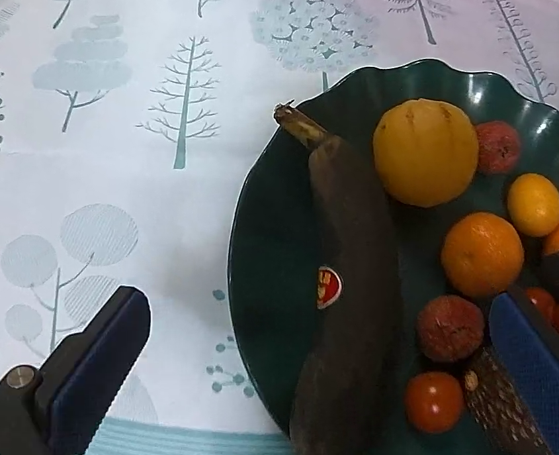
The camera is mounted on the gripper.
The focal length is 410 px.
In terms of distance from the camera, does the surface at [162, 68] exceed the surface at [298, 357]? Yes
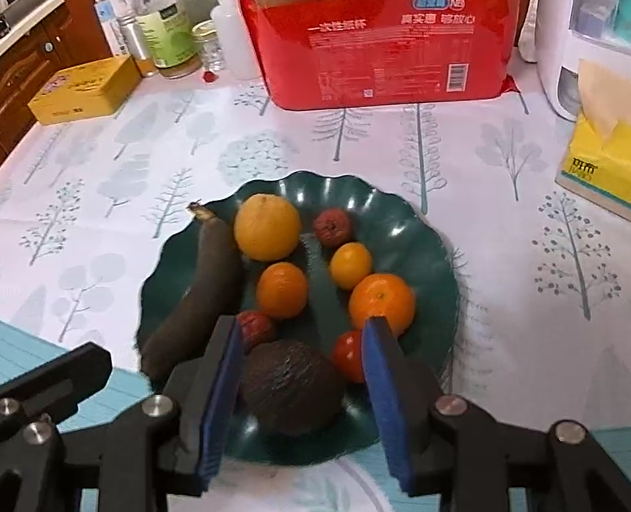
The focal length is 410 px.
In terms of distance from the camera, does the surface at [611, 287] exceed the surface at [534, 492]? Yes
